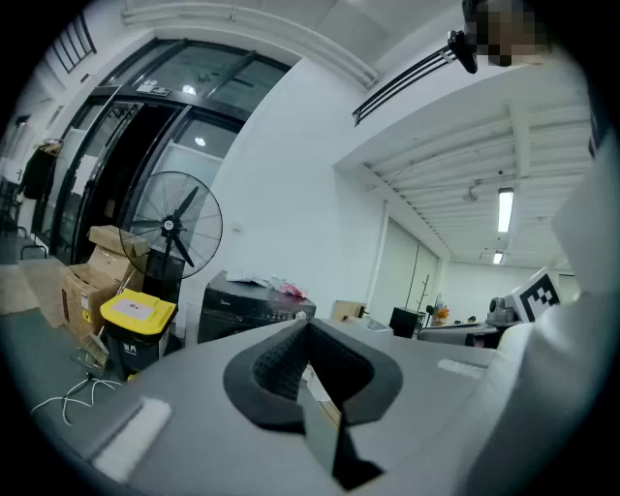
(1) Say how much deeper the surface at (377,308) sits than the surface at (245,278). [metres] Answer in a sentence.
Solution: It's 1.55 metres deeper.
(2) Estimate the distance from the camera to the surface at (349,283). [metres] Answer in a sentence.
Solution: It's 1.88 metres away.
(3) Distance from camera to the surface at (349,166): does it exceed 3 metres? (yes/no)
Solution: No
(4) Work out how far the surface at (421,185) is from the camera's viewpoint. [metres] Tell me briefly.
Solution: Roughly 1.86 metres.
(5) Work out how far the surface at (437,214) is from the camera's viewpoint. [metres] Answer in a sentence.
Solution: The camera is 2.34 metres from the surface at (437,214).
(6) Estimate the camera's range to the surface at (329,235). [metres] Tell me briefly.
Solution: Somewhere near 1.71 metres.
